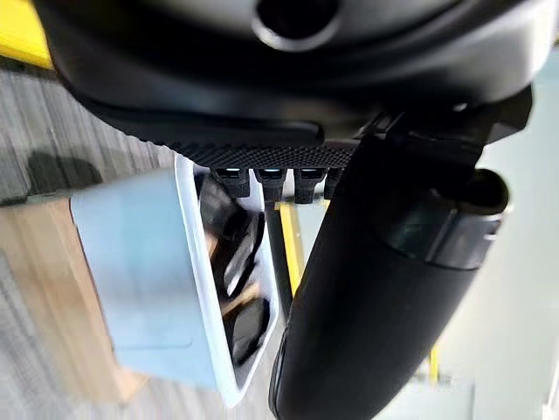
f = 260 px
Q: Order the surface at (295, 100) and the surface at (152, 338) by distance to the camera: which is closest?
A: surface at (295, 100)
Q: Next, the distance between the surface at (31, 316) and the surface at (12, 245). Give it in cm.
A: 17
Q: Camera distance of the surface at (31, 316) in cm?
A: 58
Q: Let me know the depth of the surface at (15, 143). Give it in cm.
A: 57
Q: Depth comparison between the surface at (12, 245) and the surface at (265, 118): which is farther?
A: surface at (12, 245)
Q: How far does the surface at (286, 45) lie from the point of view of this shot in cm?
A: 4
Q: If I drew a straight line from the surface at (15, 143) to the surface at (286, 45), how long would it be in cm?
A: 83
